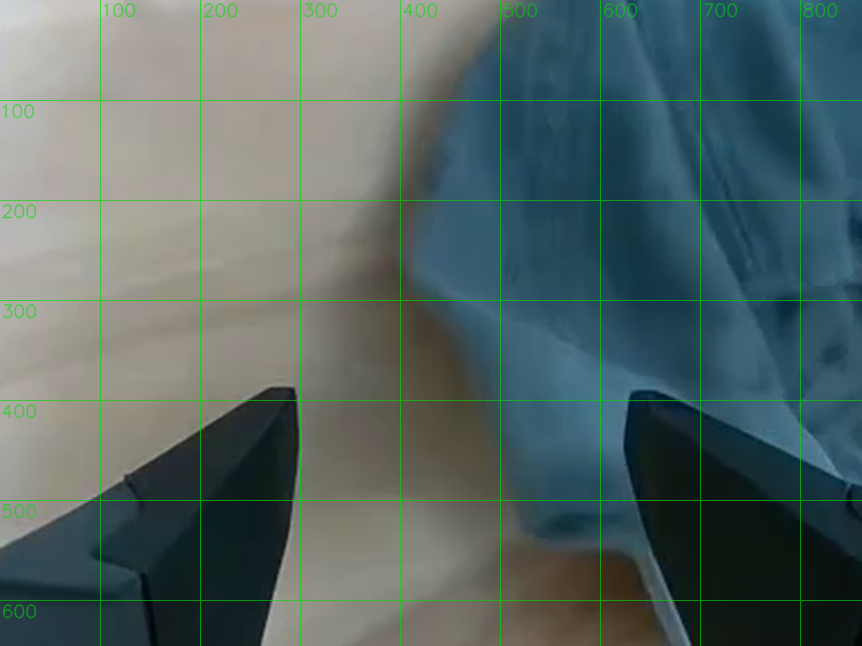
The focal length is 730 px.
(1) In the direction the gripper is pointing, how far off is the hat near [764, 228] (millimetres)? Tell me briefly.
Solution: Still 77 millimetres.
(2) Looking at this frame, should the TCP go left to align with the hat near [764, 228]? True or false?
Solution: False.
